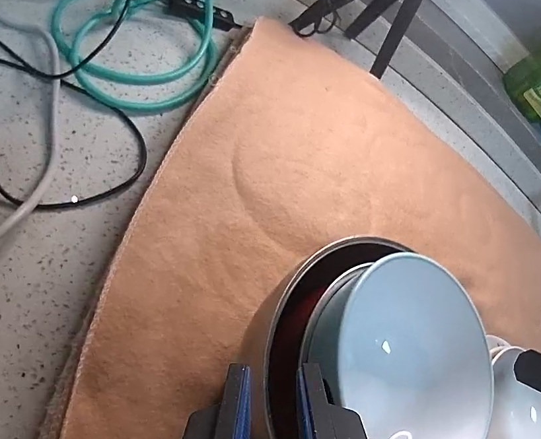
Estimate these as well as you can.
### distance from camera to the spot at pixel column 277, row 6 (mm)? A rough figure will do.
The scene depth at the spot at pixel column 277, row 6 is 438 mm.

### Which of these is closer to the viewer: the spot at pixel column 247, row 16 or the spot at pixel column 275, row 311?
Comparing the spot at pixel column 247, row 16 with the spot at pixel column 275, row 311, the nearer to the camera is the spot at pixel column 275, row 311.

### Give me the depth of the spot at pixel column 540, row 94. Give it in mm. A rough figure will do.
Along the camera's viewing axis, the spot at pixel column 540, row 94 is 487 mm out.

